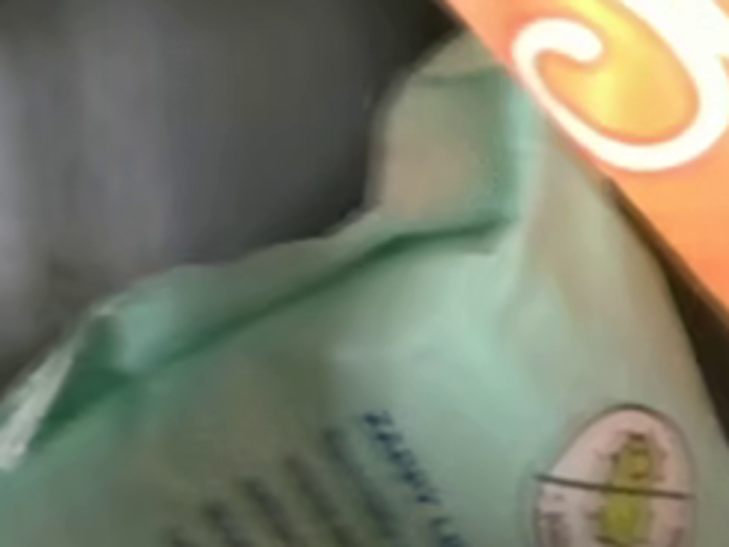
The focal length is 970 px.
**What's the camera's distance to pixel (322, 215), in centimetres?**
Maybe 8.3 centimetres.

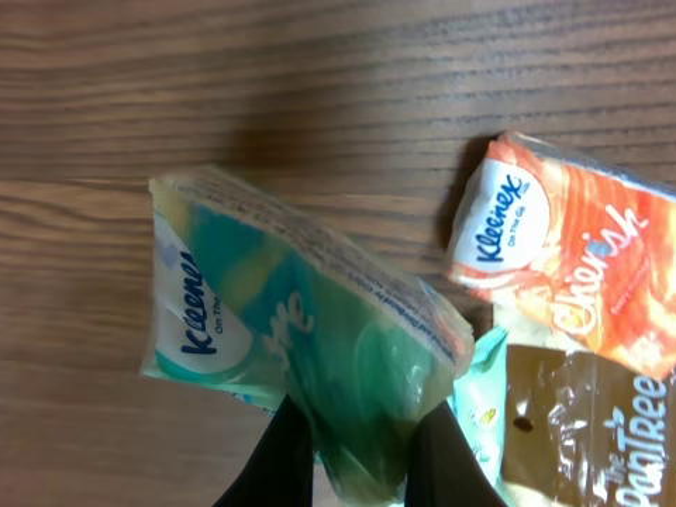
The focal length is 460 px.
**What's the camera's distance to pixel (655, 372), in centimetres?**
Maybe 14.1 centimetres.

